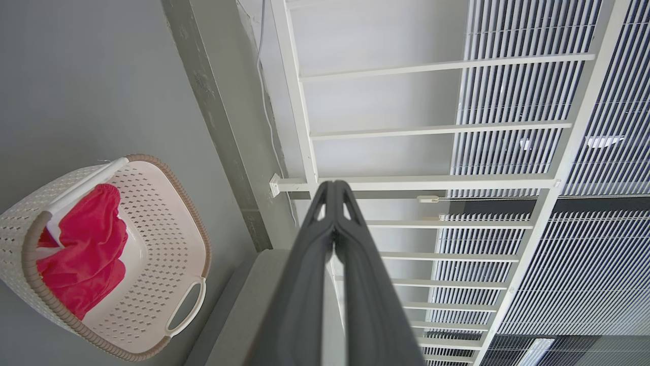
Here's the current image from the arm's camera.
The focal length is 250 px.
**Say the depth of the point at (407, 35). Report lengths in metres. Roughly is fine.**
0.84 metres

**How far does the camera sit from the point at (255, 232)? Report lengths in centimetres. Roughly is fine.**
92 centimetres

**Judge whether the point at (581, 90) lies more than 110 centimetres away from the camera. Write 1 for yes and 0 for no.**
0

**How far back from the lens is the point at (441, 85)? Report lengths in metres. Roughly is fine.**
0.91 metres

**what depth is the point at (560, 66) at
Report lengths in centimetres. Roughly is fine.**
64 centimetres

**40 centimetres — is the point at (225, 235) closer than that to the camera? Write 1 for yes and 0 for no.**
0

